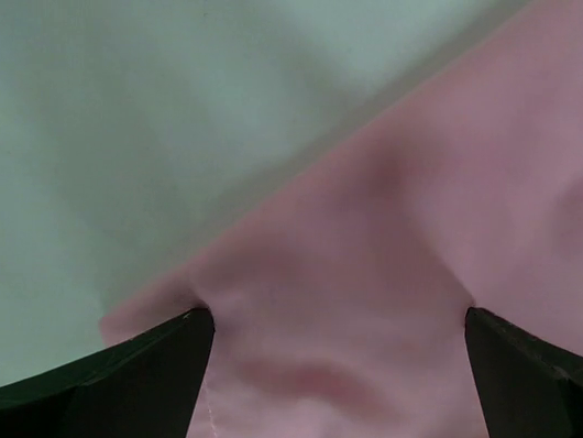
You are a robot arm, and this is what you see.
<question>Check whether the pink fabric at column 528, row 187 lies right of the TCP.</question>
<answer>yes</answer>
